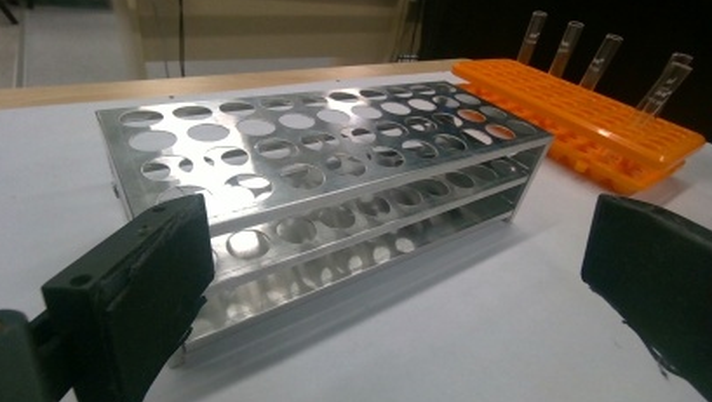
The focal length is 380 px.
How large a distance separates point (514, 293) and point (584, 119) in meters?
0.23

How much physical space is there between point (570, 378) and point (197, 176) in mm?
201

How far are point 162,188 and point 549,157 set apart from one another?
0.38 metres

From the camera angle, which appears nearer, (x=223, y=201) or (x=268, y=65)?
(x=223, y=201)

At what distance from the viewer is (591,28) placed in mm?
1103

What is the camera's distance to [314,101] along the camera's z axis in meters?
0.23

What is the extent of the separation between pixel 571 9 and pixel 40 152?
135.3cm

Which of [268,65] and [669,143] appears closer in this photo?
[669,143]

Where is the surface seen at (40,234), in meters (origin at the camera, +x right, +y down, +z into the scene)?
(-0.175, 0.018, 0.209)

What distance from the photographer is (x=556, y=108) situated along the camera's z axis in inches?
14.77

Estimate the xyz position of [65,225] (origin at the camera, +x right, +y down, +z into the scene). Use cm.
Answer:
(-16.8, 1.4, 21.6)

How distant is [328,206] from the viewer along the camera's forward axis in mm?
159

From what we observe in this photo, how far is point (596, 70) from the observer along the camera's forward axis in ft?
1.24

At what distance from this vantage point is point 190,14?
1.36 meters

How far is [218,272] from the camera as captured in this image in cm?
14.2

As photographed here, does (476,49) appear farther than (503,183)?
Yes

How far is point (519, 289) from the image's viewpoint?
0.23 metres
